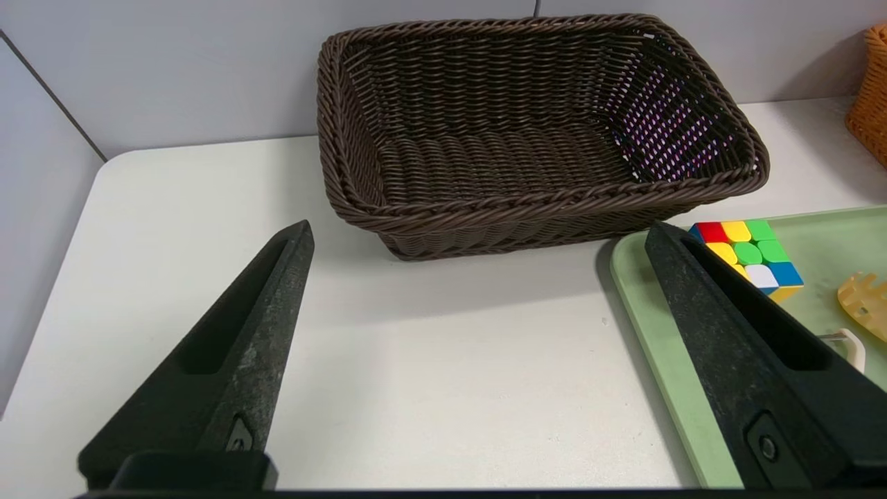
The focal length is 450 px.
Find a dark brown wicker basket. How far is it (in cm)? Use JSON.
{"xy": [526, 131], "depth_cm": 43.7}
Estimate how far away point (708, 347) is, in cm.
9.4
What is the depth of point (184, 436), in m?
0.063
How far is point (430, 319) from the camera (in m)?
0.333
